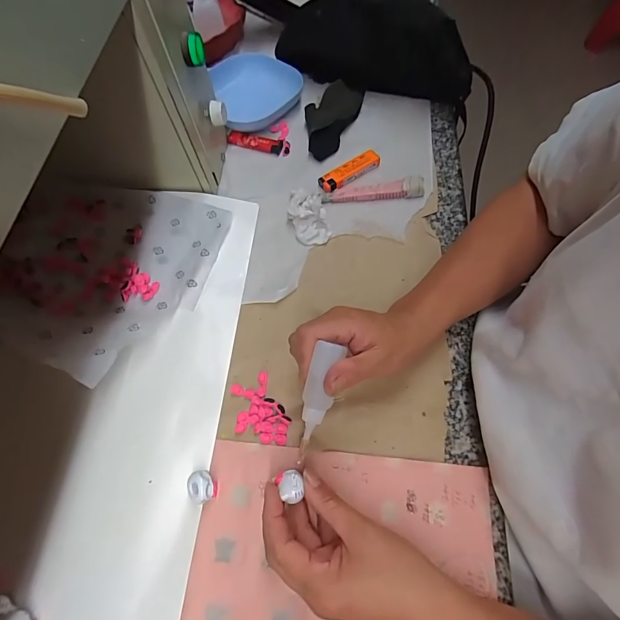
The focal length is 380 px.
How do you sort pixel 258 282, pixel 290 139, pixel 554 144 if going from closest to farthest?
pixel 554 144 → pixel 258 282 → pixel 290 139

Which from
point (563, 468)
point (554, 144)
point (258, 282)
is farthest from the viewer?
point (258, 282)

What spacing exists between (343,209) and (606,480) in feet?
1.129

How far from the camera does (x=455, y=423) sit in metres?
0.342

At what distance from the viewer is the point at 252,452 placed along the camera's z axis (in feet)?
1.113

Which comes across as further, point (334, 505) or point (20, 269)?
point (20, 269)

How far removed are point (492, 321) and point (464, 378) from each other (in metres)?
0.062

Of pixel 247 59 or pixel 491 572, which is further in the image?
pixel 247 59

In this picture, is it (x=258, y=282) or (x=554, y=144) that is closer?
(x=554, y=144)

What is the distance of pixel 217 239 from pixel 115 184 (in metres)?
0.160

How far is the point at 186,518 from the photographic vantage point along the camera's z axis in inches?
12.47

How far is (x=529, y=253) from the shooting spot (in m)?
0.357

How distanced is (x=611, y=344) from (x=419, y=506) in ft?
0.622

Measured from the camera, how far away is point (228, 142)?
512 millimetres

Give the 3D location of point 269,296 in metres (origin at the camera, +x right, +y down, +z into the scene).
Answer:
(-0.043, -0.015, 0.401)

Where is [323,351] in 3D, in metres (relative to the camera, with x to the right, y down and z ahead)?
(0.010, 0.031, 0.280)

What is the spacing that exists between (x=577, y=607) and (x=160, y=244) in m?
0.505

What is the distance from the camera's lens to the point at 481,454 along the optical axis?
32.9cm

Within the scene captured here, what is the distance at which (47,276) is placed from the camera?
1.367ft

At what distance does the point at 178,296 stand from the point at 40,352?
13.0cm

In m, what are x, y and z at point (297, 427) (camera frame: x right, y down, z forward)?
(-0.011, 0.107, 0.345)

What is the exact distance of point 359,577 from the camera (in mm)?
244

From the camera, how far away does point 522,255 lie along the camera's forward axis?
0.358 meters
